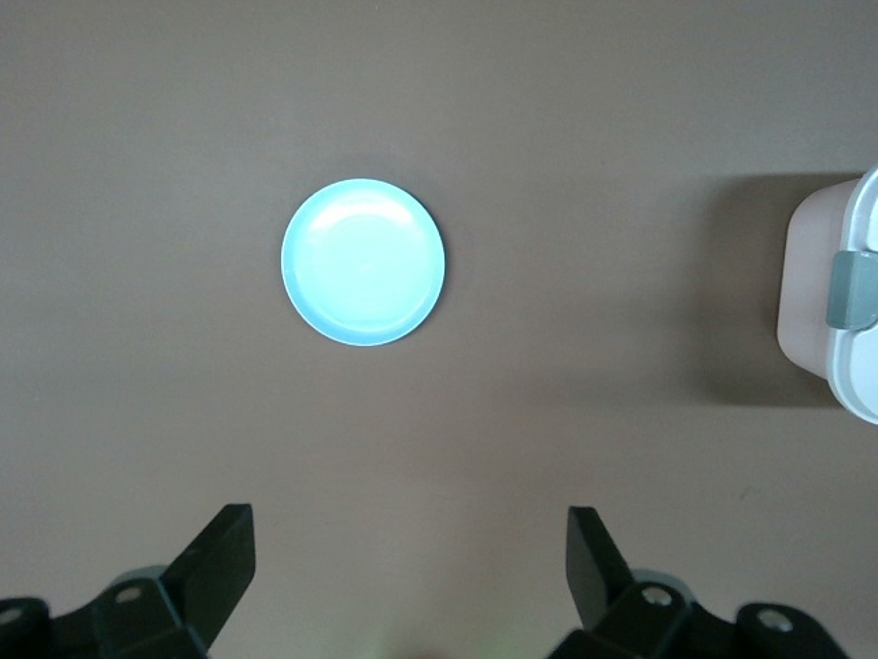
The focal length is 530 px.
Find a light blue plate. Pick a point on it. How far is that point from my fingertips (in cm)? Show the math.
Where the fingertips would meet: pixel (410, 536), depth ≈ 16.4 cm
Light blue plate: pixel (361, 253), depth ≈ 60.4 cm
Ahead = object depth - fingertip depth = 60.4 - 16.4 = 44.0 cm
Right of the fingertips ≈ -8.3 cm
Down from the fingertips ≈ -15.5 cm
Straight-line distance = sqrt(ahead^2 + right^2 + down^2) = sqrt(44.0^2 + (-8.3)^2 + (-15.5)^2) = 47.4 cm
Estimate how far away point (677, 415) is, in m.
0.618
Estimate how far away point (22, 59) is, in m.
0.598
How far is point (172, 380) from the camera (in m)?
0.652
